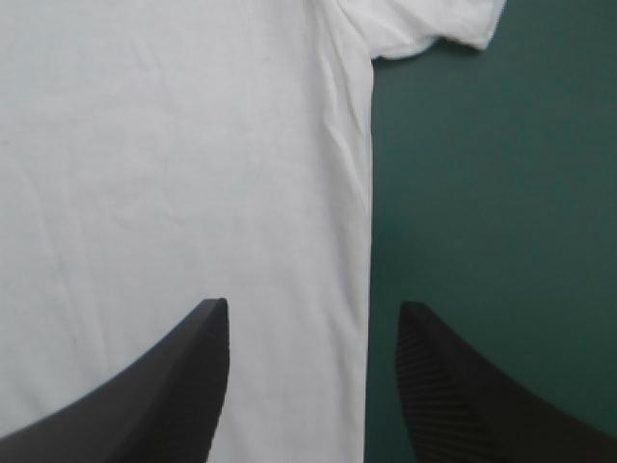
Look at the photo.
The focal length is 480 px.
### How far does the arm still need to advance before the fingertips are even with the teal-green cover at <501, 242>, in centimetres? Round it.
12 centimetres or so.

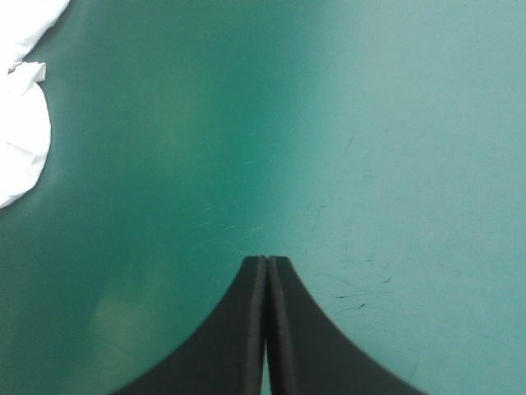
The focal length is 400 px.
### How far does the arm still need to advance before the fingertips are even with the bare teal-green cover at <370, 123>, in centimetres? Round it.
33 centimetres or so.

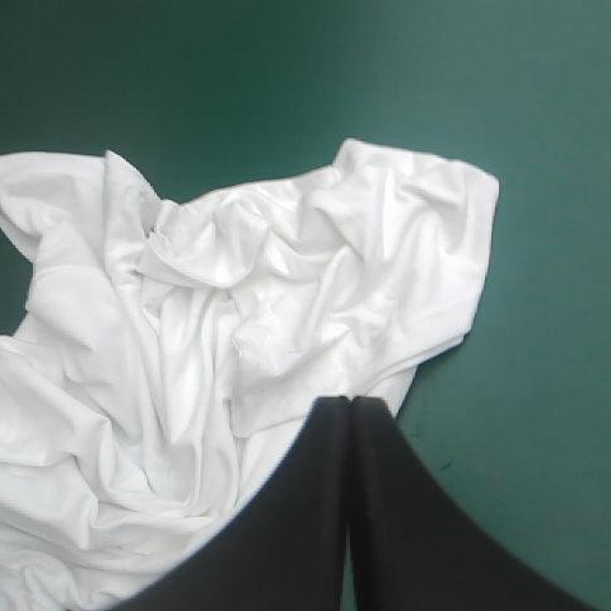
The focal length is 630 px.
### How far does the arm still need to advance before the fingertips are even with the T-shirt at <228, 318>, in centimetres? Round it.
26 centimetres or so.

